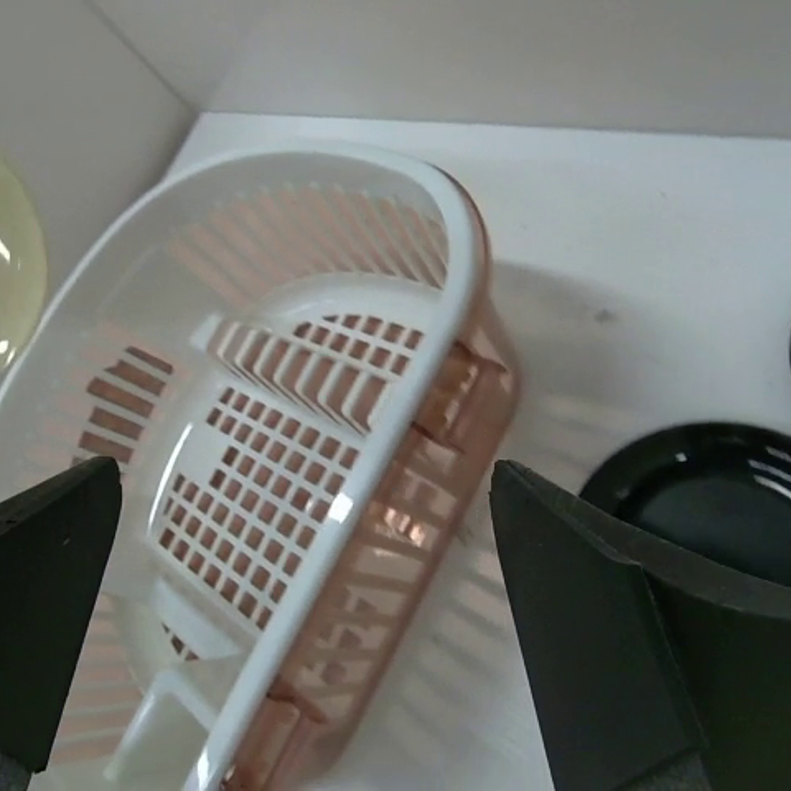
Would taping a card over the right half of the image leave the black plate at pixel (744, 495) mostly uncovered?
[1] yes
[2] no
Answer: 2
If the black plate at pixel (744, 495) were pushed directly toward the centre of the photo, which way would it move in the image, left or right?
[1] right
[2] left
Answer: 2
